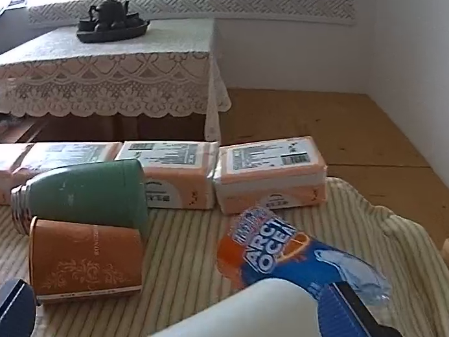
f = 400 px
The physical length of the brown paper cup near (74, 258) comes to roughly 3.3 inches.
In the real scene, the green flask near (102, 191) and the brown paper cup near (74, 258) are separated by 2.9 inches, point to point.
Measured across, the brown paper cup near (74, 258) comes to 2.2 inches.
The photo places the brown paper cup near (74, 258) at a depth of 11.0 inches.
